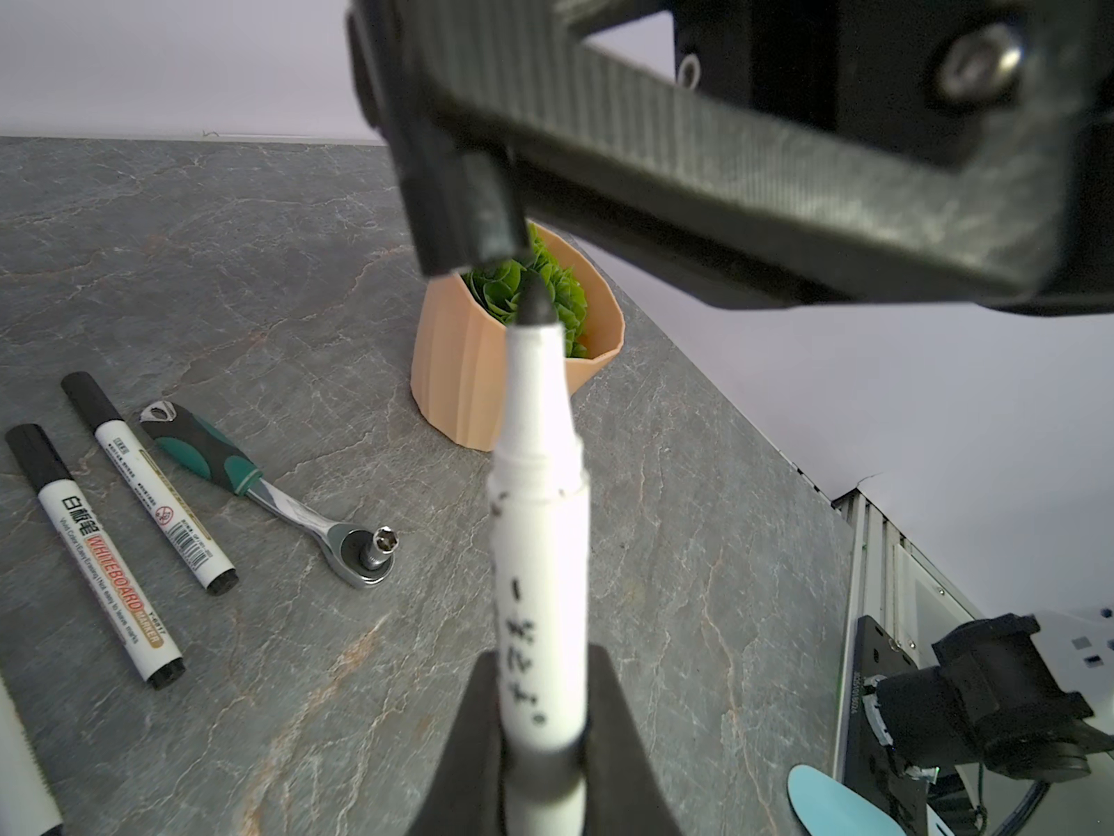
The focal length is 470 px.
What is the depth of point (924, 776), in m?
0.374
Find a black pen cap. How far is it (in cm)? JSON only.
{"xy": [33, 451], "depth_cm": 22.2}
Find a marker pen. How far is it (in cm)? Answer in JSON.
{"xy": [140, 628], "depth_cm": 20.4}
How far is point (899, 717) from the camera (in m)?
0.371
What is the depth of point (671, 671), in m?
0.338
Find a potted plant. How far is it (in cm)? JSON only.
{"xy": [469, 303], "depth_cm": 26.6}
